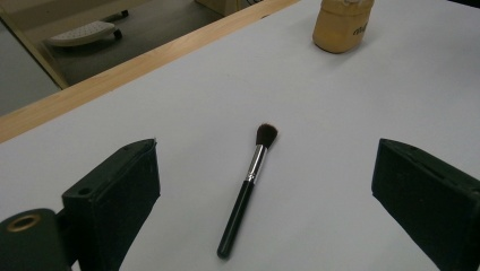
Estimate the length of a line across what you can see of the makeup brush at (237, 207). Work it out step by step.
Real size ~ 14.6 cm
Edges: (218, 256), (270, 125)
Apparent size = sqrt((270 - 218)**2 + (256 - 125)**2) = 141 px
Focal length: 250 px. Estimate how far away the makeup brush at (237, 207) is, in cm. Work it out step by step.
Depth = focal length * real size / apparent size = 250 * 14.6 / 141 = 25.9 cm
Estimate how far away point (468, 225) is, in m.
0.060
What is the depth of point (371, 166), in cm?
25.9
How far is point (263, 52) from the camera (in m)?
0.408
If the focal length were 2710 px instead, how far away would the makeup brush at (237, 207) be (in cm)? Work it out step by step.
Depth = focal length * real size / apparent size = 2710 * 14.6 / 141 = 280.6 cm
